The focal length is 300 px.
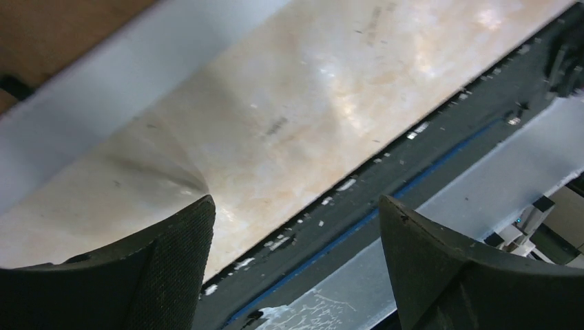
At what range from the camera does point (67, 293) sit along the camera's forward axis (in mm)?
53

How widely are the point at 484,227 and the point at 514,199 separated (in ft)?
0.23

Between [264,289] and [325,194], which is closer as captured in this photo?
[325,194]

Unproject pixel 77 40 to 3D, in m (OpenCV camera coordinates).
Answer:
(-0.064, -0.036, 0.085)

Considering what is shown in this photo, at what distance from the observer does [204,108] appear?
0.394 ft

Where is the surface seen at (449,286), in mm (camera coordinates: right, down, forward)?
(41, 33, 80)

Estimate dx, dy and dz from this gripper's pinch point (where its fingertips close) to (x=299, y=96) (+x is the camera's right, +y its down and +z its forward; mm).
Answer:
(1, -51, -9)

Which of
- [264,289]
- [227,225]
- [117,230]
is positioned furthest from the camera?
[264,289]

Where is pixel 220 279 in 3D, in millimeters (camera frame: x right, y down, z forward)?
(-55, 83, 215)

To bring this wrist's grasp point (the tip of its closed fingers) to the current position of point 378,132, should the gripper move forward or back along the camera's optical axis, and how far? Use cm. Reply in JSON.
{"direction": "forward", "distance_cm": 4.1}

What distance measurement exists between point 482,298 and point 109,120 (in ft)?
0.41

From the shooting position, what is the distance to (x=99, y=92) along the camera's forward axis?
0.10m

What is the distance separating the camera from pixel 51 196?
0.11 m

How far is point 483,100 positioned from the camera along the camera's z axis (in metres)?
0.23

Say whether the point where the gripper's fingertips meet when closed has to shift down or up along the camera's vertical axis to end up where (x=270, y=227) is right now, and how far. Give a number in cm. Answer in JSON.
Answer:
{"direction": "down", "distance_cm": 2.4}

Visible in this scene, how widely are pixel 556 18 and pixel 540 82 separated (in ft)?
0.20

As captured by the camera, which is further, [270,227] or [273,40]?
[270,227]

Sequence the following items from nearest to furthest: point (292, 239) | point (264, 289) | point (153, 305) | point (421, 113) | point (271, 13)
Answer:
1. point (153, 305)
2. point (271, 13)
3. point (421, 113)
4. point (292, 239)
5. point (264, 289)

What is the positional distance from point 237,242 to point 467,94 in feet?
0.63

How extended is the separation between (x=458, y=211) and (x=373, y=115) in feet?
0.89

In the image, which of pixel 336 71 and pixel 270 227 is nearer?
pixel 336 71

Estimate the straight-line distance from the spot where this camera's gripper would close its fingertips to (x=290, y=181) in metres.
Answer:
0.03

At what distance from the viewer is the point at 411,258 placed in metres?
0.10

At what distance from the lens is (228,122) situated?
0.13 meters

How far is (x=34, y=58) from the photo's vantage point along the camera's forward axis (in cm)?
8.3

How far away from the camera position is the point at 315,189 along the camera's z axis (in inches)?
7.78

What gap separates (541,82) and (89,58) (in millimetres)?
320
